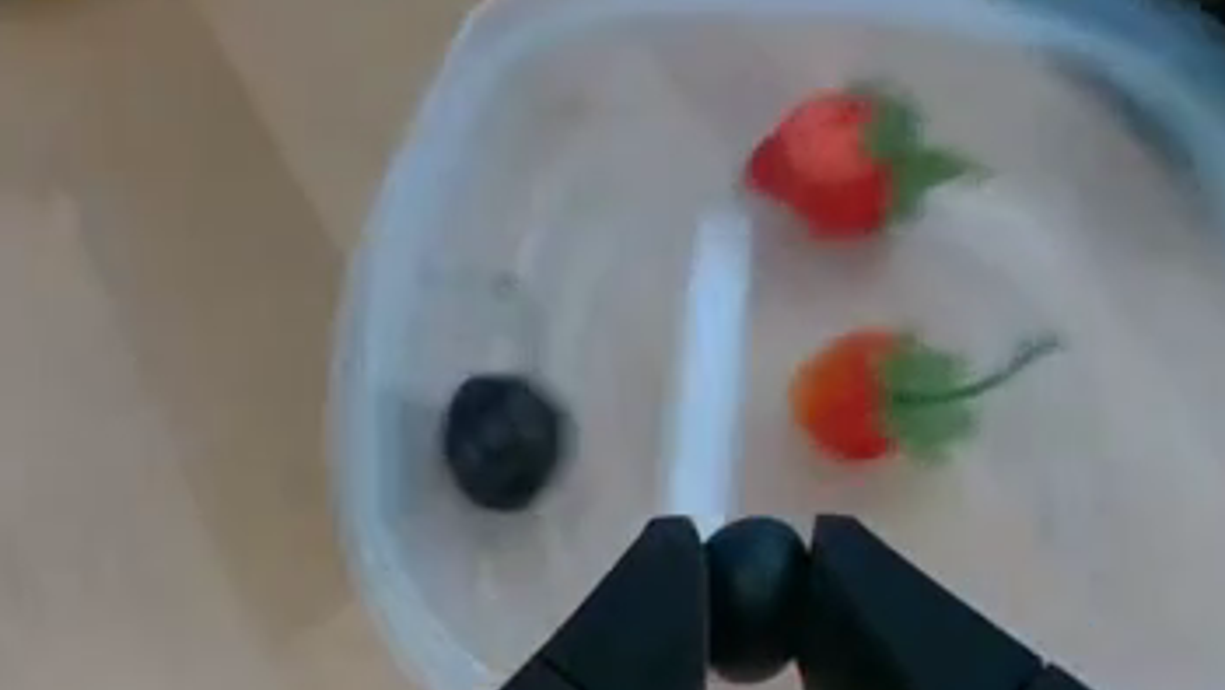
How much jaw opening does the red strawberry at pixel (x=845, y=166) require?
3.4cm, roughly.
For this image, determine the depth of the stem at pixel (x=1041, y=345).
Roughly 24.5cm from the viewpoint.
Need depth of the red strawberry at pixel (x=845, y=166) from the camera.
It's about 23.9cm away.
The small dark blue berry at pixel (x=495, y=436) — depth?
I'd estimate 21.0cm.
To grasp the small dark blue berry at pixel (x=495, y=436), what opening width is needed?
That'd be about 2.2cm.
